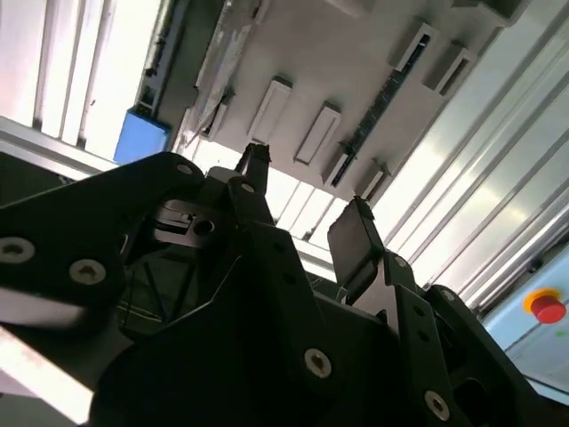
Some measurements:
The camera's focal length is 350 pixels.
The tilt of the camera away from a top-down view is 31 degrees.
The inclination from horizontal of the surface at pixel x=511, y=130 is 0 degrees.
